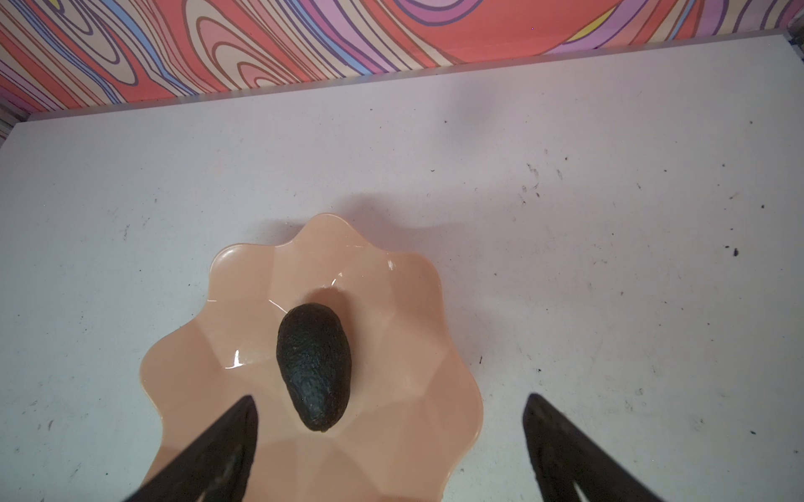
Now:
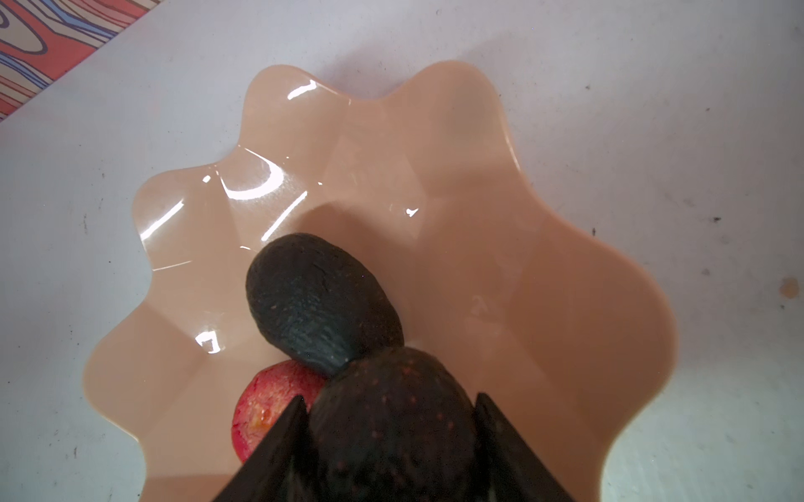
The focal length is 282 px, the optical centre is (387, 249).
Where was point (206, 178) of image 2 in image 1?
[266, 253]
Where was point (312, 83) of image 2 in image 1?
[349, 227]
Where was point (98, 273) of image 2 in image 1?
[125, 275]
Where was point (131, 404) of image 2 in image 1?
[165, 391]
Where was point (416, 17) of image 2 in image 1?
[415, 192]
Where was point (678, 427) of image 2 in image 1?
[497, 478]
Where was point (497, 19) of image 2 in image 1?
[458, 214]
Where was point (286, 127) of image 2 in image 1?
[326, 244]
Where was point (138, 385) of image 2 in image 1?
[173, 379]
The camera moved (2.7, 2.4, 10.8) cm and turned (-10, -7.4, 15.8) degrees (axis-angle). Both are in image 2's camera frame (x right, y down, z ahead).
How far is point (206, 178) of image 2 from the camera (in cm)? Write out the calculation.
In image 1: (266, 253)
Lens distortion: small
Without the rotation = (266, 253) rotated by (10, 7.4, -15.8) degrees = (305, 232)
Parallax in x = 305 − 206 = 99 px
Pixels from centre = 305 − 387 = -82 px
Depth = (focal length × move right − pixels from centre × move ahead) / parallax = (282 × 2.7 − (-82) × 10.8) / 99 = (761.4 − (-885.6)) / 99 = 1647 / 99 = 16.6 cm
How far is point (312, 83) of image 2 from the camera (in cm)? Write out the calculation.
In image 1: (349, 227)
Lens distortion: small, but non-square pixels can throw off triangulation
Depth by eye ≈ 14.2 cm
